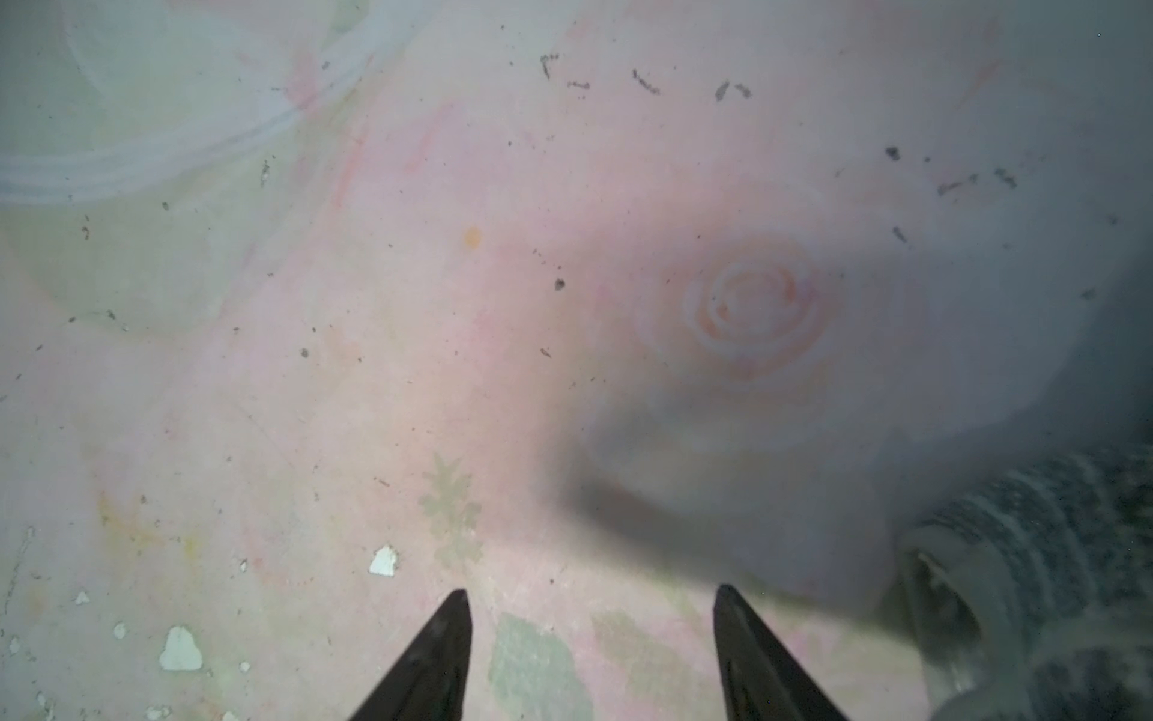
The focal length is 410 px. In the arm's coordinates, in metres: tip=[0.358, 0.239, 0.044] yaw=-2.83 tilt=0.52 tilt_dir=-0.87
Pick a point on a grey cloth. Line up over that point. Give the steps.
Grey cloth: pixel (1027, 566)
Going straight down, the gripper lands at: (599, 547)
Gap right in the image: about 0.098 m
Gap up in the image: about 0.010 m (measured parallel to the ground, though from here the point appears below the landing spot)
Image right, in the arm's axes = (cos(yaw), sin(yaw)) = (cos(-2.83), sin(-2.83)) = (-0.952, -0.307)
Image up, in the arm's axes = (-sin(yaw), cos(yaw)) = (0.307, -0.952)
Move = gap right * image right + gap up * image up = 0.098 * (-0.952, -0.307) + 0.010 * (0.307, -0.952) = (-0.090, -0.040) m
New position = tip + move = (0.358, 0.239) + (-0.090, -0.040) = (0.268, 0.199) m
Length of the move = sqrt((-0.090)^2 + (-0.040)^2) = 0.098 m
Lined up before moving (within 0.02 m)? 0.098 >= 0.02, so no
